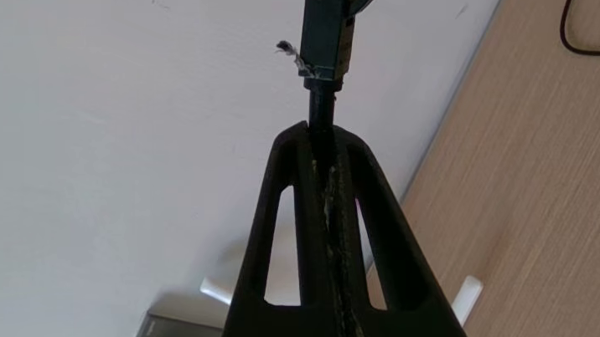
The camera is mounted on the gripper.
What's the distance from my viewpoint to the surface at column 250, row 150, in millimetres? 444mm.
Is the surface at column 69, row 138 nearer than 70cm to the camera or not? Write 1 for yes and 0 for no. 1
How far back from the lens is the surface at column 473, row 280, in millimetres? 401mm.
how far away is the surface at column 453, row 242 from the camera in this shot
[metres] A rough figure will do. 0.45m.
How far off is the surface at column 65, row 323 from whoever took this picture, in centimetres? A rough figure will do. 42cm.
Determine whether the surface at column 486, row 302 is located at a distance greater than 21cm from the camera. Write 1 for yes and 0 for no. 1
